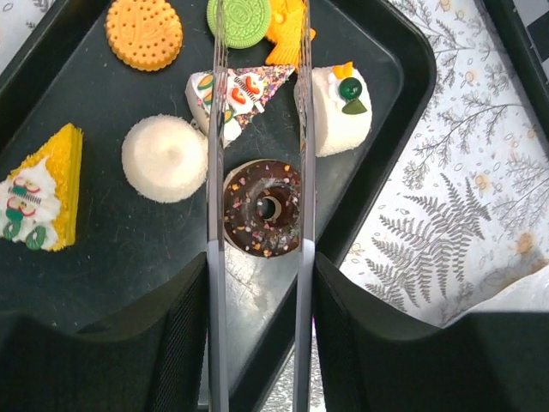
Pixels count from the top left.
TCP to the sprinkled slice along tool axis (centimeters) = 12.6
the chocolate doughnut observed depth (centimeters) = 26.0
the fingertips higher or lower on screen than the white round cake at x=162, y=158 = lower
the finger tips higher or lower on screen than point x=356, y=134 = lower
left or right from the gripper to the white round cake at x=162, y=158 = left
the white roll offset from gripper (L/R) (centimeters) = right: 4.7
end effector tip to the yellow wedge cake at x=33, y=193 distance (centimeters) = 13.4
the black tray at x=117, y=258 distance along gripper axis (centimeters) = 5.1
